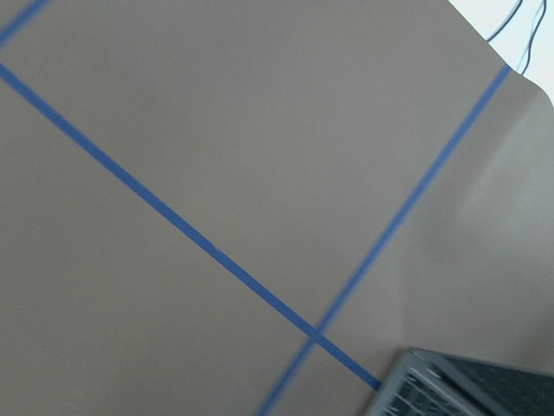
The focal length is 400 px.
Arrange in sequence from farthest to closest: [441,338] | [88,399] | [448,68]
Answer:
[448,68] > [441,338] > [88,399]

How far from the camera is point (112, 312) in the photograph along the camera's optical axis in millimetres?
376

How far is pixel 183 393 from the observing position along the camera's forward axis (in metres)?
0.378

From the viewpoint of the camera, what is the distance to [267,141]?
411mm

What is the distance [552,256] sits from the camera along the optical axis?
1.474 feet

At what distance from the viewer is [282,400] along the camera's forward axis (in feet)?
1.284

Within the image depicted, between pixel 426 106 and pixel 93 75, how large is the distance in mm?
348

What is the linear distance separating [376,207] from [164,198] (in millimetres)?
217

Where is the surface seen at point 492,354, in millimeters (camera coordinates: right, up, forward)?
(229, -154, 427)

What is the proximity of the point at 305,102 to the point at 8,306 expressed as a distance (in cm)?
34.4

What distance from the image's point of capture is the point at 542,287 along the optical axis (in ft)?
1.454

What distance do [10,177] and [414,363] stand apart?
433mm

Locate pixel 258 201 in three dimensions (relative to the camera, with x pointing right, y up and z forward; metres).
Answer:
(-0.019, 0.008, 0.404)

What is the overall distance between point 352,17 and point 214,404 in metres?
0.424

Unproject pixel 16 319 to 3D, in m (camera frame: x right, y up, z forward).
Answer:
(-0.237, -0.099, 0.363)

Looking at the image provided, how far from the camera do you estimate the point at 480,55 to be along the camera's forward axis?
1.504 feet

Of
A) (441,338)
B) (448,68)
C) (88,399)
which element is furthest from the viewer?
(448,68)

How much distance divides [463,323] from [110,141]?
406 millimetres

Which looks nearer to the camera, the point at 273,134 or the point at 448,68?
the point at 273,134

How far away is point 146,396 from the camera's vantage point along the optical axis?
0.374 metres

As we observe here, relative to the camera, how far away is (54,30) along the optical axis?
1.277ft

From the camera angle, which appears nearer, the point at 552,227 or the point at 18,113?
the point at 18,113

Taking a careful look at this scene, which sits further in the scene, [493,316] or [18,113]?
[493,316]
